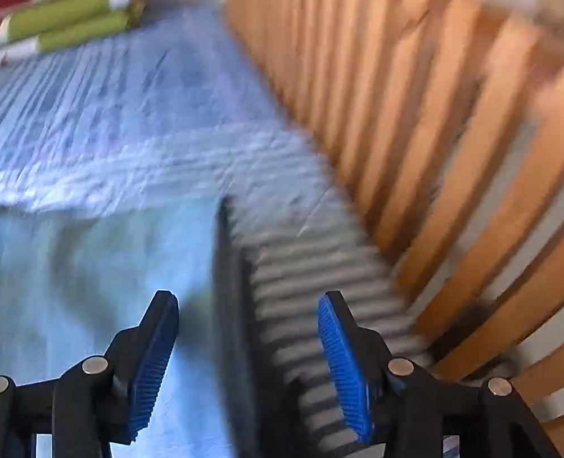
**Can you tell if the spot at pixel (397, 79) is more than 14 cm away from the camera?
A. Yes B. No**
A

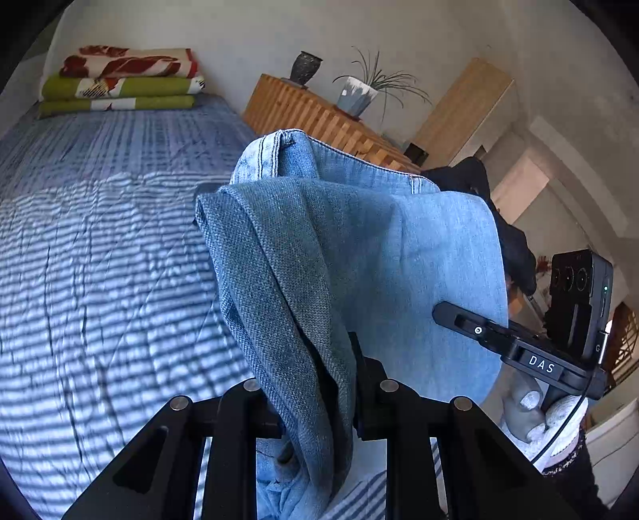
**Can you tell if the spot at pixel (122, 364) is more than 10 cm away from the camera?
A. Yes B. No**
A

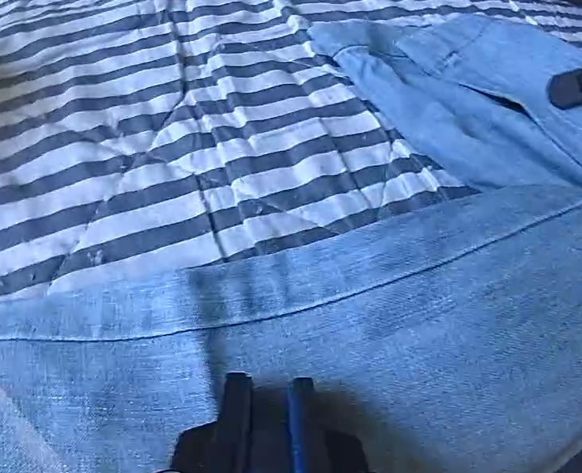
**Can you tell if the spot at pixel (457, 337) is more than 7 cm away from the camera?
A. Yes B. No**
A

